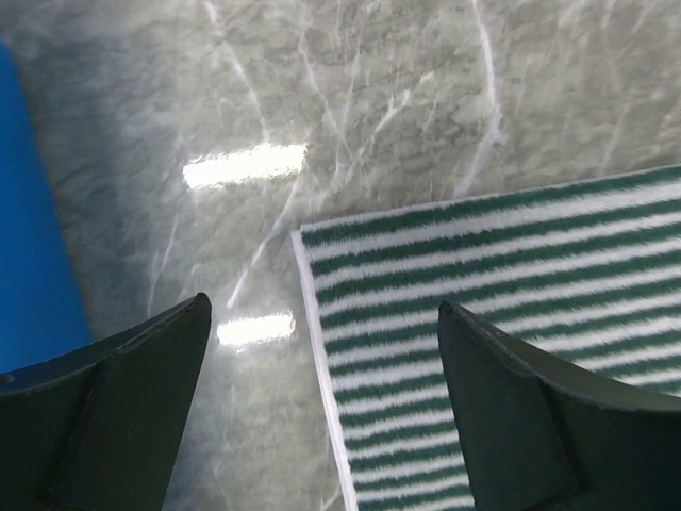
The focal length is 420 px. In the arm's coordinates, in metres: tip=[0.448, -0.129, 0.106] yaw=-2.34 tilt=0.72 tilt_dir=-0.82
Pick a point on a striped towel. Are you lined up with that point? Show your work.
Striped towel: pixel (570, 266)
Where the gripper would land if lowered vertically: (322, 265)
Error right in the image ~ 0.143 m
Error up in the image ~ 0.001 m
Image right, in the arm's axes = (cos(yaw), sin(yaw)) = (cos(-2.34), sin(-2.34)) = (-0.696, -0.718)
Image up, in the arm's axes = (-sin(yaw), cos(yaw)) = (0.718, -0.696)
Move = error right * image right + error up * image up = 0.143 * (-0.696, -0.718) + 0.001 * (0.718, -0.696) = (-0.099, -0.103) m
Target = tip + move = (0.448, -0.129) + (-0.099, -0.103) = (0.349, -0.232) m
Distance to move = sqrt((-0.099)**2 + (-0.103)**2) = 0.143 m
Lined up (within 0.02 m)? 0.143 >= 0.02, so no
